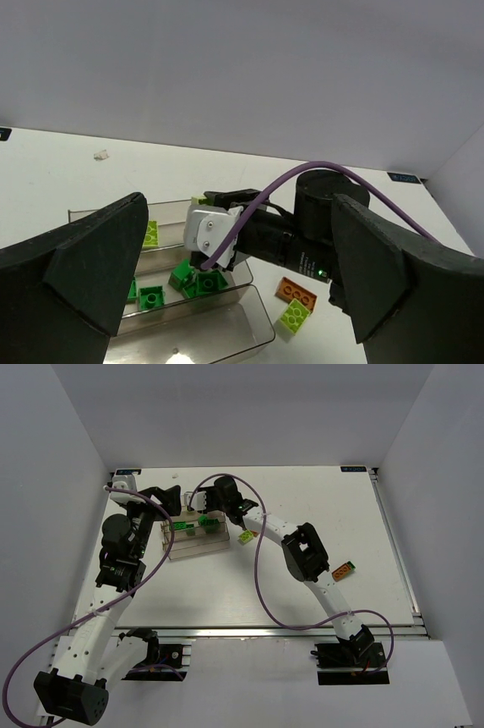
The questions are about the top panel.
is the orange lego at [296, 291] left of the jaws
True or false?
False.
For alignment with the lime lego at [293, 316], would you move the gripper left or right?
Right.
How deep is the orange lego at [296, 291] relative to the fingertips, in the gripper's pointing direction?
Roughly 9.9 cm.
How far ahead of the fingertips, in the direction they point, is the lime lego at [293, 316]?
Roughly 5.5 cm.
